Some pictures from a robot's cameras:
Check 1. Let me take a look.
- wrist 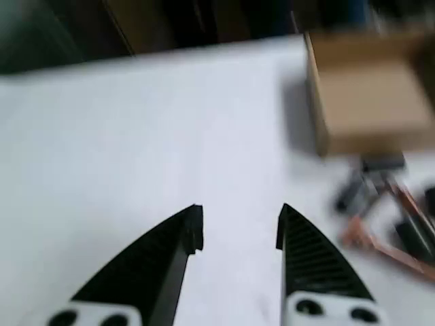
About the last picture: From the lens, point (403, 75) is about 14 inches away.
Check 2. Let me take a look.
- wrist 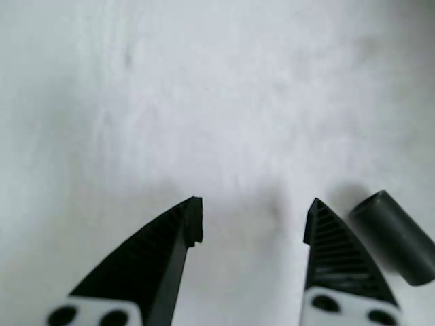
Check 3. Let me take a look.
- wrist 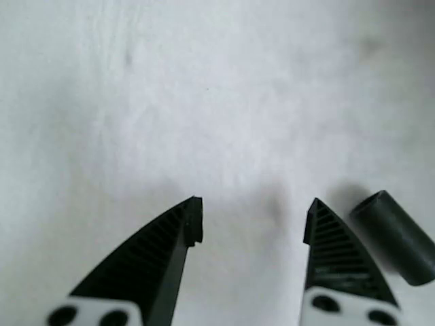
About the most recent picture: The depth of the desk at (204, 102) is 6 inches.
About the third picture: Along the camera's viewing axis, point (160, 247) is 4 inches out.
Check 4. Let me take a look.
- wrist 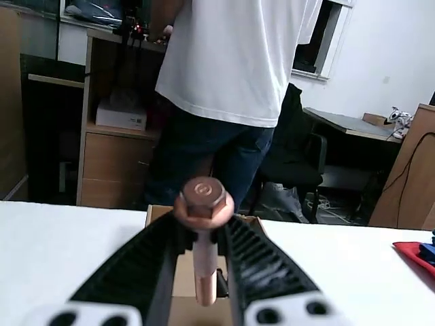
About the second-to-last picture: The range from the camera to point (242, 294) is 5 inches.
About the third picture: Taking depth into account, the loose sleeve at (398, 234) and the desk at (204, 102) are 4 inches apart.
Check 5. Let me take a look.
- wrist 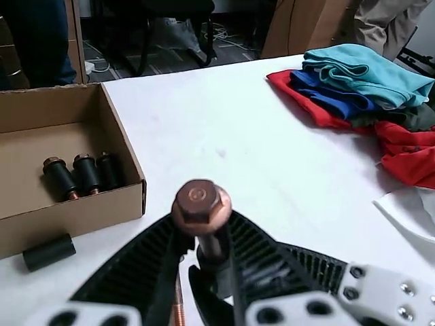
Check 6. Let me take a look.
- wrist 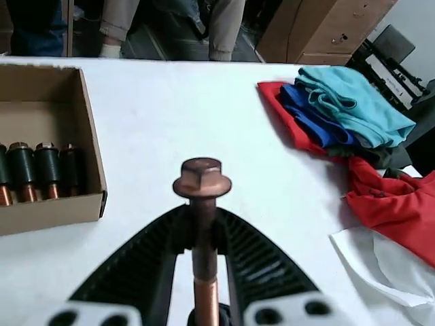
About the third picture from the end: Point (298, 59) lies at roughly 103 inches from the camera.
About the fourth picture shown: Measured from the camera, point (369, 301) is 16 inches away.
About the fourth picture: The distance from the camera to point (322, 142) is 80 inches.
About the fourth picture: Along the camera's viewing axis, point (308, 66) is 101 inches out.
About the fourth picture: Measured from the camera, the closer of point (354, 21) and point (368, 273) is point (368, 273).
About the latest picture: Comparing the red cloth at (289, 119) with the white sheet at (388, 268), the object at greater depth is the red cloth.
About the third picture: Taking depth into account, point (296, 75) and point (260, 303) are 4 inches apart.
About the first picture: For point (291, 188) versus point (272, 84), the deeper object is point (272, 84).
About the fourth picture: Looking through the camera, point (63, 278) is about 13 inches away.
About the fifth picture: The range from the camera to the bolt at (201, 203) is 4 inches.
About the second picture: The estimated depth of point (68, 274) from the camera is 6 inches.
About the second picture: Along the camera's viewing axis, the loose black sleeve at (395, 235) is 5 inches out.
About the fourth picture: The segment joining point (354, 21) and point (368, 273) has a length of 100 inches.
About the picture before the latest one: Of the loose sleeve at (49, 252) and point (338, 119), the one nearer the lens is the loose sleeve at (49, 252).
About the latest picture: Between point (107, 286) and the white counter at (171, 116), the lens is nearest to point (107, 286).
